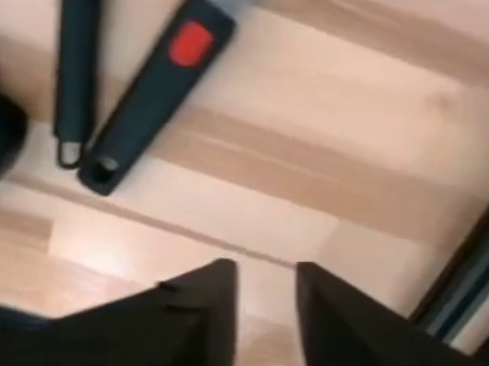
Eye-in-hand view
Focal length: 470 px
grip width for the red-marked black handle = 23 millimetres
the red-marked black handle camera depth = 217 millimetres
